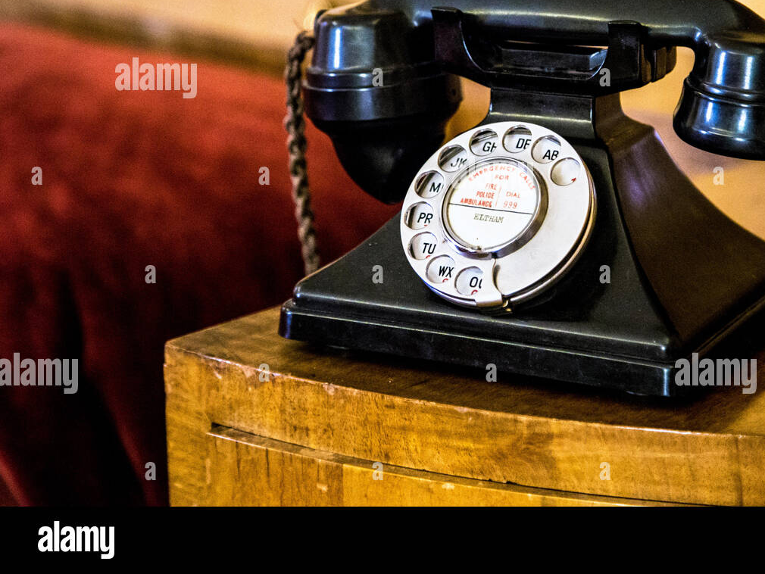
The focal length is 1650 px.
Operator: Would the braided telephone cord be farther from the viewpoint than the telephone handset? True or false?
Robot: true
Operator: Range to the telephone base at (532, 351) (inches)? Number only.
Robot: 24.1
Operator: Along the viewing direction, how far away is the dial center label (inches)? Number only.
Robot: 24.8
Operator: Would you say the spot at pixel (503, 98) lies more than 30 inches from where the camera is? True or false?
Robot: false
